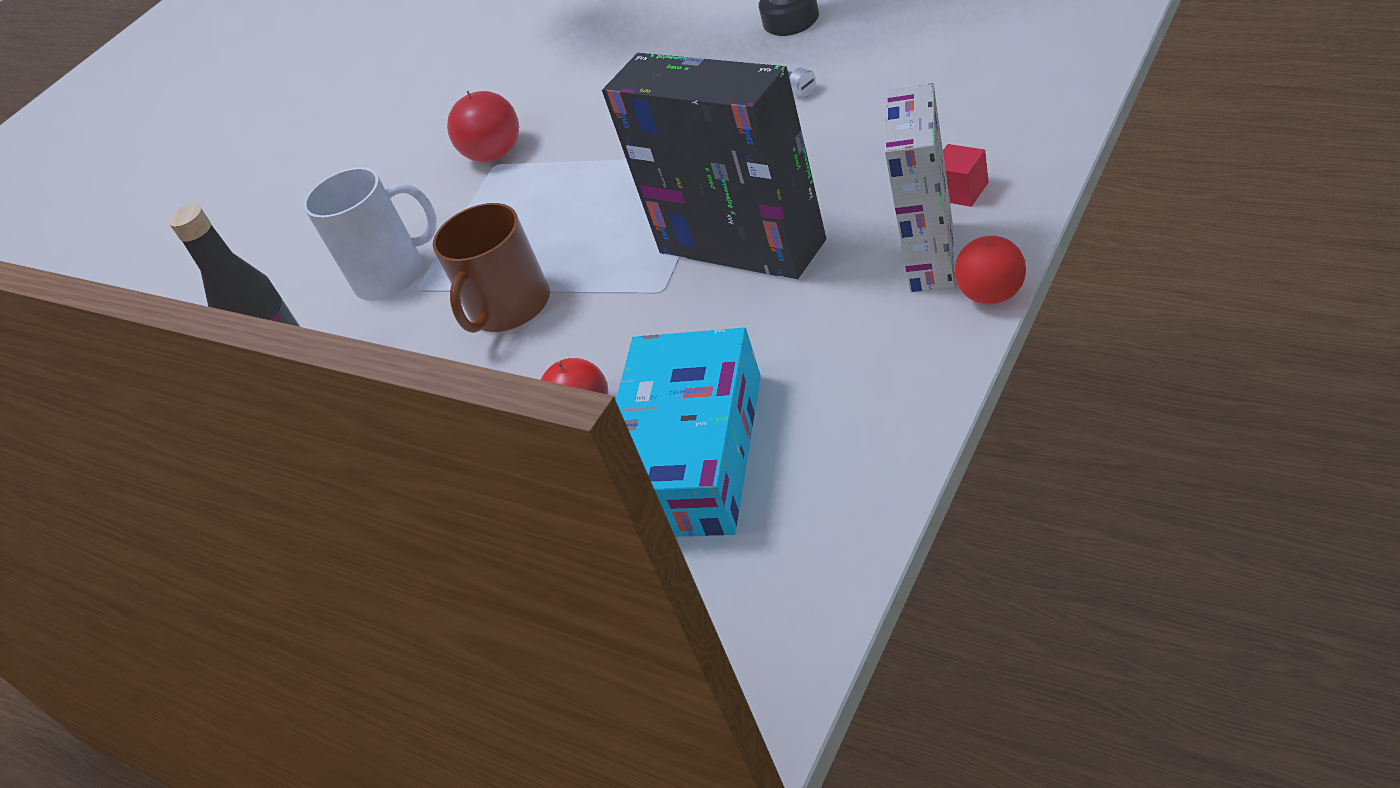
measured depth of the surface at (150,274)	1.46 m
est. distance the box at pixel (718,161) to the mug at pixel (368,231)	0.39 m
the box at pixel (718,161) camera depth	1.09 m
measured depth of the mug at pixel (368,231)	1.25 m
the surface at (978,24) depth estimate	1.38 m
camera depth of the surface at (488,317)	1.20 m
the surface at (120,183) depth (from camera)	1.64 m
